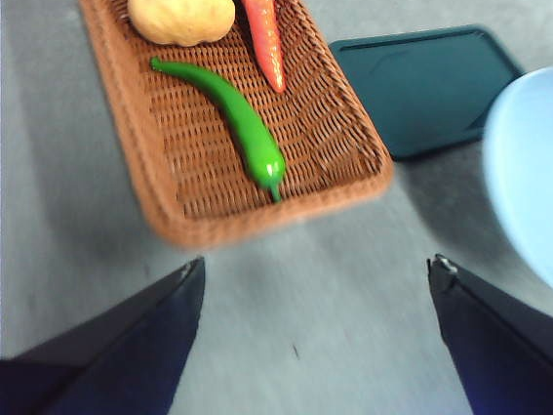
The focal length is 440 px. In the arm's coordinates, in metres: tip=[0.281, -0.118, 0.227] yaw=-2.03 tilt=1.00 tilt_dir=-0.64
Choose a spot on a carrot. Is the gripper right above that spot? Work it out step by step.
Carrot: at (260, 10)
Spot straight below the gripper: (234, 396)
Gap right in the picture ≈ -0.019 m (measured in the arm's xy plane; from this camera angle, the point appears right of the landing spot)
Gap up in the picture ≈ 0.319 m
Picture right, in the arm's axes = (cos(yaw), sin(yaw)) = (cos(-2.03), sin(-2.03)) = (-0.443, -0.896)
Picture up, in the arm's axes = (-sin(yaw), cos(yaw)) = (0.896, -0.443)
Move = gap right × picture right + gap up × picture up = -0.019 × (-0.443, -0.896) + 0.319 × (0.896, -0.443) = (0.294, -0.124) m
Target = tip + move = (0.281, -0.118) + (0.294, -0.124) = (0.575, -0.242) m
Length of the move = √(0.294² + (-0.124)²) = 0.319 m
Lined up (within 0.02 m)? 0.319 ≥ 0.02, so no
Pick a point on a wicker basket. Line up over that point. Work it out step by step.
Wicker basket: at (155, 170)
Spot straight below the gripper: (234, 396)
Gap right in the picture ≈ -0.075 m
Gap up in the picture ≈ 0.127 m
Picture right, in the arm's axes = (cos(yaw), sin(yaw)) = (cos(-2.03), sin(-2.03)) = (-0.443, -0.896)
Picture up, in the arm's axes = (-sin(yaw), cos(yaw)) = (0.896, -0.443)
Move = gap right × picture right + gap up × picture up = -0.075 × (-0.443, -0.896) + 0.127 × (0.896, -0.443) = (0.147, 0.011) m
Target = tip + move = (0.281, -0.118) + (0.147, 0.011) = (0.428, -0.107) m
Length of the move = √(0.147² + 0.011²) = 0.147 m
Lined up already (within 0.02 m)? 0.147 ≥ 0.02, so no
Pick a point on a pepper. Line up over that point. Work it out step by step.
Pepper: at (229, 117)
Spot straight below the gripper: (234, 396)
Gap right in the picture ≈ -0.032 m
Gap up in the picture ≈ 0.205 m
Picture right, in the arm's axes = (cos(yaw), sin(yaw)) = (cos(-2.03), sin(-2.03)) = (-0.443, -0.896)
Picture up, in the arm's axes = (-sin(yaw), cos(yaw)) = (0.896, -0.443)
Move = gap right × picture right + gap up × picture up = -0.032 × (-0.443, -0.896) + 0.205 × (0.896, -0.443) = (0.198, -0.062) m
Target = tip + move = (0.281, -0.118) + (0.198, -0.062) = (0.479, -0.180) m
Length of the move = √(0.198² + (-0.062)²) = 0.207 m
Lined up already (within 0.02 m)? 0.207 ≥ 0.02, so no
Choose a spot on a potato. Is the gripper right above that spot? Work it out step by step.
Potato: at (180, 8)
Spot straight below the gripper: (234, 396)
Gap right in the picture ≈ -0.086 m
Gap up in the picture ≈ 0.287 m
Picture right, in the arm's axes = (cos(yaw), sin(yaw)) = (cos(-2.03), sin(-2.03)) = (-0.443, -0.896)
Picture up, in the arm's axes = (-sin(yaw), cos(yaw)) = (0.896, -0.443)
Move = gap right × picture right + gap up × picture up = -0.086 × (-0.443, -0.896) + 0.287 × (0.896, -0.443) = (0.295, -0.050) m
Target = tip + move = (0.281, -0.118) + (0.295, -0.050) = (0.576, -0.168) m
Length of the move = √(0.295² + (-0.050)²) = 0.299 m
Lined up (within 0.02 m)? 0.299 ≥ 0.02, so no
